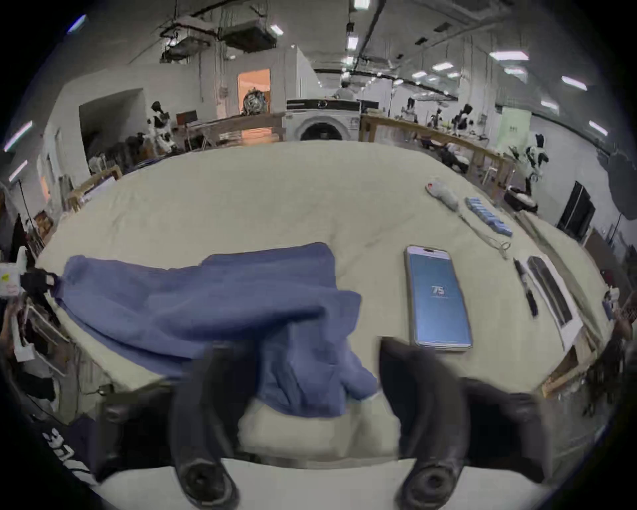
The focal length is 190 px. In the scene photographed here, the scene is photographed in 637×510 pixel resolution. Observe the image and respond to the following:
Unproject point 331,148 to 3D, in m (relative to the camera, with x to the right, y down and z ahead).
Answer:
(0.060, -0.476, 0.759)

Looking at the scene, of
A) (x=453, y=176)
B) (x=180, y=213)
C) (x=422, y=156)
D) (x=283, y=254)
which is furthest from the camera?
(x=422, y=156)

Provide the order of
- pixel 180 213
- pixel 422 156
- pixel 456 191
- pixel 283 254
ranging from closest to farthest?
pixel 283 254
pixel 180 213
pixel 456 191
pixel 422 156

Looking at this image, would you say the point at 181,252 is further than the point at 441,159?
No

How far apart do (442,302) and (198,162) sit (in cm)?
97.8

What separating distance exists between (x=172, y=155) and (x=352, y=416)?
444.4cm

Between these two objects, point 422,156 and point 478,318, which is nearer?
point 478,318

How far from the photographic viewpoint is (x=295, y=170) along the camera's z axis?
0.508 meters

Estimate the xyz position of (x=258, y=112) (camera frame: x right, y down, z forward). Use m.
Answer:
(-0.542, -1.299, 1.338)

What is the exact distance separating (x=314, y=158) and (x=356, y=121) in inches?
38.32

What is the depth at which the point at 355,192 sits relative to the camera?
1.301ft

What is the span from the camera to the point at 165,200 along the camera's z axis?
1.315 feet

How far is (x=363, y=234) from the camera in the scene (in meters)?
0.281

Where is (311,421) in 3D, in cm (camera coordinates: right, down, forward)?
(-0.5, 12.6, 10.7)

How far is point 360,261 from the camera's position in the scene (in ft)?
0.784

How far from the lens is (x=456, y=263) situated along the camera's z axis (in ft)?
0.753

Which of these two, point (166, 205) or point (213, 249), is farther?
point (166, 205)

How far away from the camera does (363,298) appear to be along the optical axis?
197 millimetres

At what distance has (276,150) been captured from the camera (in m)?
0.736

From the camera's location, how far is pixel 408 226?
30.1 cm

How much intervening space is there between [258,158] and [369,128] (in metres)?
1.145

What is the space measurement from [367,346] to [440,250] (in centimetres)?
19.0

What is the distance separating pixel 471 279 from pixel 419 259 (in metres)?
0.086
